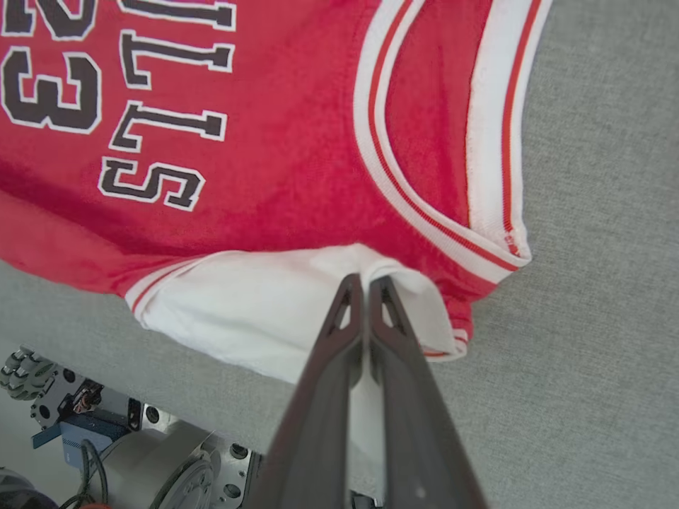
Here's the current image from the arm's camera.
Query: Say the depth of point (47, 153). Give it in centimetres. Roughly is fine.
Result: 21 cm
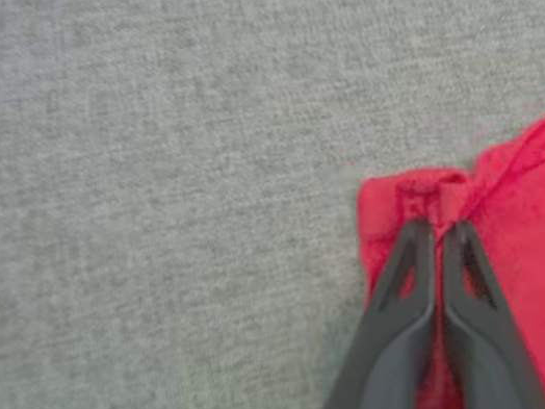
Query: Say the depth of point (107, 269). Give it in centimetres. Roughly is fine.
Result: 10 cm
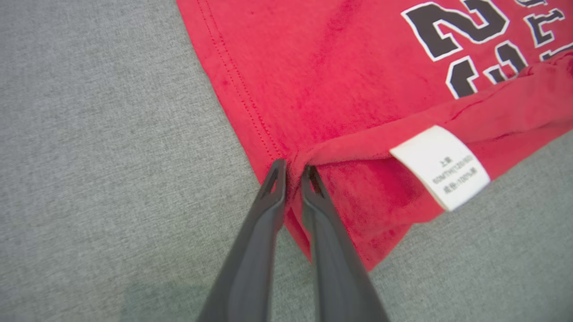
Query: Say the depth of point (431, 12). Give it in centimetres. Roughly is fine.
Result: 16 cm
